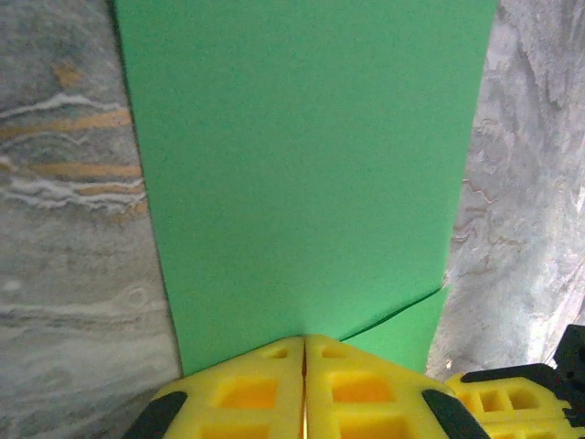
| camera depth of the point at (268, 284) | 7.9 centimetres |
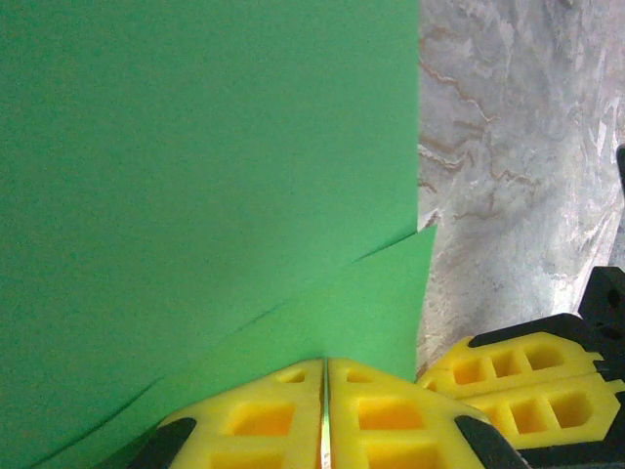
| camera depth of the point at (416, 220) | 11.1 centimetres |
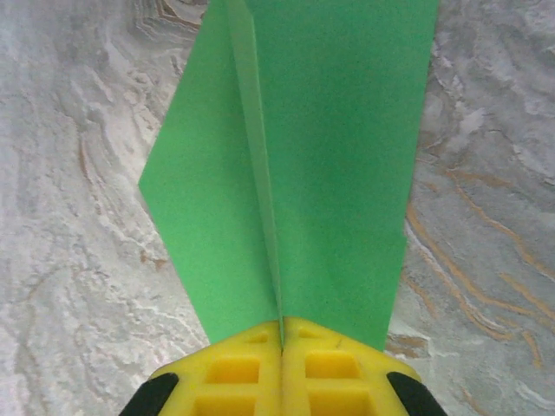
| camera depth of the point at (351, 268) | 10.1 centimetres |
